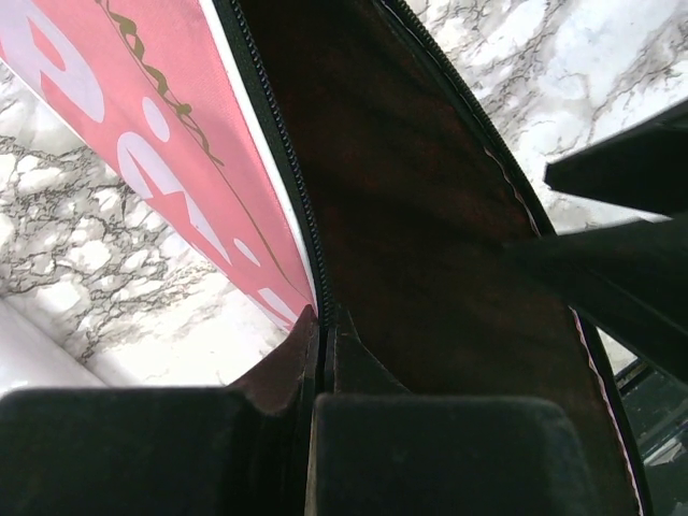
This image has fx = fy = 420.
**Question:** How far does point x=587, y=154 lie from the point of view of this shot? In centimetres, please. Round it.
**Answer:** 17 centimetres

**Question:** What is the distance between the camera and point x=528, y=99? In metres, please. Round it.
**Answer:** 0.33 metres

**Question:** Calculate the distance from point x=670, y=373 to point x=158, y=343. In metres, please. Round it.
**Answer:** 0.33 metres

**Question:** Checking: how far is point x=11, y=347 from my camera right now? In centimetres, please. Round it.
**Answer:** 32 centimetres

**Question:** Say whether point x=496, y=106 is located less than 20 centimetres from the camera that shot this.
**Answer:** no

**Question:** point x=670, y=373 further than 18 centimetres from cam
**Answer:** no

